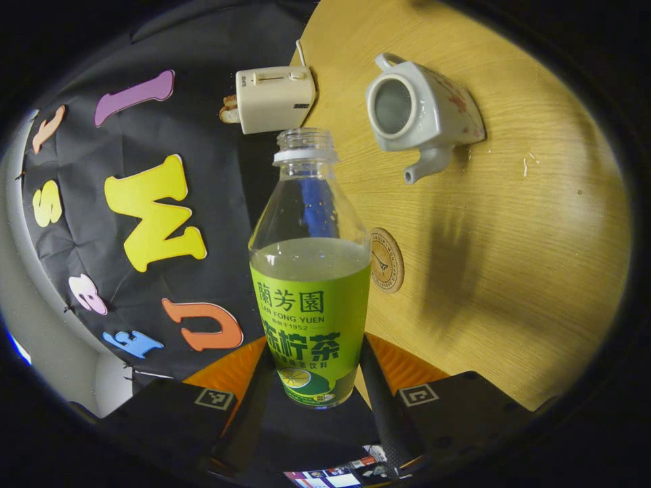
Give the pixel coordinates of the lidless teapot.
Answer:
(422, 112)

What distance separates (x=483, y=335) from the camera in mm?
135

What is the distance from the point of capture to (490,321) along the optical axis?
5.07 inches

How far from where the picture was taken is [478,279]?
0.142m

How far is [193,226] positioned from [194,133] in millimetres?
297

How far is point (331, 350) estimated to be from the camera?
0.095 meters

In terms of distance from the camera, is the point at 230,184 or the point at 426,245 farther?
the point at 230,184

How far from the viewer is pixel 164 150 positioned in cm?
42.0

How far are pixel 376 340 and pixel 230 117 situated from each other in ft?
1.669

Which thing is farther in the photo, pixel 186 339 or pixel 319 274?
pixel 186 339

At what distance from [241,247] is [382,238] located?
1.410ft

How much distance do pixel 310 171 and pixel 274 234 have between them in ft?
0.119

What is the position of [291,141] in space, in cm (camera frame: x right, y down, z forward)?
(-1.5, -5.3, 8.8)

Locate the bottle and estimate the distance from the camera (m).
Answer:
(310, 285), 0.083 m

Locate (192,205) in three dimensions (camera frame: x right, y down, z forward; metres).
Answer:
(-0.357, -0.120, 0.497)

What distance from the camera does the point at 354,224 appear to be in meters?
0.095

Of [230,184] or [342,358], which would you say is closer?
[342,358]

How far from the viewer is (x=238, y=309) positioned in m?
0.631

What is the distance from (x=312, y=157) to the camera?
0.293ft
